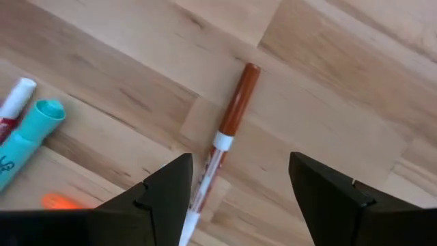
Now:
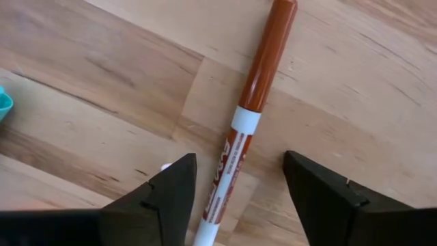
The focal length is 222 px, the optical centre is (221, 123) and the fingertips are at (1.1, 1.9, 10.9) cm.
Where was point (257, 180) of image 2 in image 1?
[229, 183]
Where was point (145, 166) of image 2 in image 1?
[149, 166]
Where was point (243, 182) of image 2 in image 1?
[220, 184]
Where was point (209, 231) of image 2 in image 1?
[192, 218]
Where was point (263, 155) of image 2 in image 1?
[235, 166]
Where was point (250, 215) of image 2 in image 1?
[223, 210]
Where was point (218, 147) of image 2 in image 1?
[203, 157]
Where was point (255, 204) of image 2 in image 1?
[227, 202]
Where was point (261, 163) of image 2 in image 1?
[233, 172]
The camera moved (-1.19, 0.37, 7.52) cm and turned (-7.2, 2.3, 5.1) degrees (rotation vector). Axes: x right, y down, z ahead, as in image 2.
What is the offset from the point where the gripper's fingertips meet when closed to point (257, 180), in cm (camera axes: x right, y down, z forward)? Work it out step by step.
In image 1: (229, 183)
Lens distortion: small
Corrected for the turn = (229, 183) rotated by (7.2, -2.3, -5.1) degrees = (224, 153)
Disparity in x = 224 - 257 = -33 px
Pixels from centre = 224 - 221 = 3 px
Depth = (focal length × move right - pixels from centre × move ahead) / disparity = (222 × (-1.19) - 3 × 7.52) / (-33) = (-264.18 - 22.56) / (-33) = -286.74 / (-33) = 8.7 cm
Right of the camera = (x - centre x) × depth / focal length = (257 - 221) × 8.7 / 222 = 1.4 cm
Down from the camera = (y - centre y) × depth / focal length = (180 - 123) × 8.7 / 222 = 2.2 cm
Offset = (right, down, depth) - fingertips = (1.4, 2.2, 8.7) - (1.1, 1.9, 10.9) = (0.3, 0.3, -2.2) cm
If I closed now, would that point be between the fingertips? yes
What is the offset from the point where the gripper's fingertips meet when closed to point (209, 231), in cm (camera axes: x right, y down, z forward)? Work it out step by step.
In image 1: (192, 218)
Lens distortion: small
Corrected for the turn = (192, 218) rotated by (7.2, -2.3, -5.1) degrees = (191, 189)
Disparity in y = 189 - 231 = -42 px
Pixels from centre = 189 - 123 = 66 px
Depth = (focal length × move down - pixels from centre × move ahead) / disparity = (222 × 0.37 - 66 × 7.52) / (-42) = (82.14 - 496.32) / (-42) = -414.18 / (-42) = 9.9 cm
Right of the camera = (x - centre x) × depth / focal length = (209 - 221) × 9.9 / 222 = -0.5 cm
Down from the camera = (y - centre y) × depth / focal length = (231 - 123) × 9.9 / 222 = 4.8 cm
Offset = (right, down, depth) - fingertips = (-0.5, 4.8, 9.9) - (1.1, 1.9, 10.9) = (-1.6, 2.9, -1.0) cm
If I closed now, would that point be between the fingertips? no
